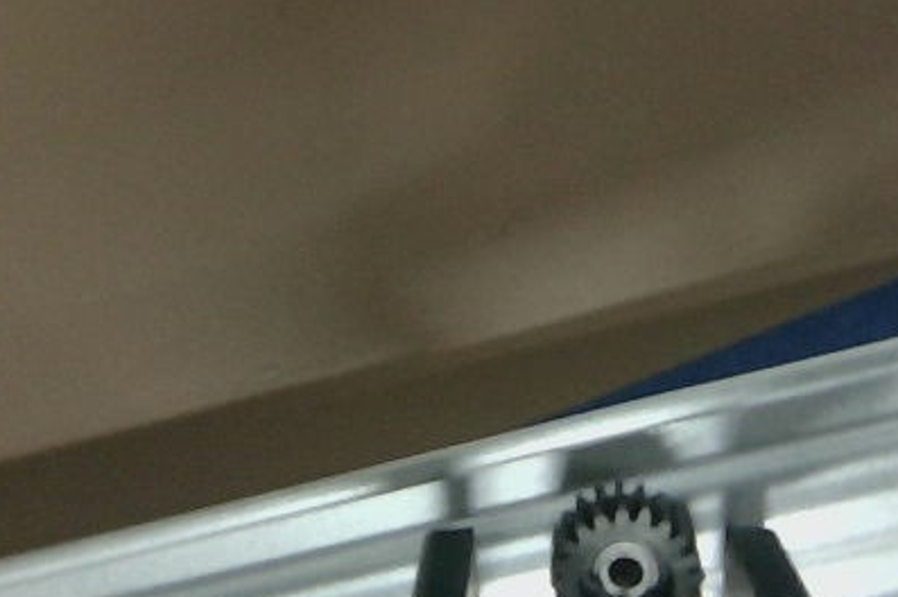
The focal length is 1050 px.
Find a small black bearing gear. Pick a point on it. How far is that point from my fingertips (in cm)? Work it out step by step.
Where the fingertips would meet: at (597, 593), depth ~ 16.0 cm
Small black bearing gear: at (623, 548), depth ~ 14.6 cm
Ahead = object depth - fingertip depth = 14.6 - 16.0 = -1.4 cm
Right of the fingertips ~ 0.2 cm
Down from the fingertips ~ -1.1 cm
Straight-line distance = sqrt(ahead**2 + right**2 + down**2) = sqrt((-1.4)**2 + 0.2**2 + (-1.1)**2) = 1.8 cm
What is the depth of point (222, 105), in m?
0.151
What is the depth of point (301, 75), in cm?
15.0
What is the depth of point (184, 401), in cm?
15.9
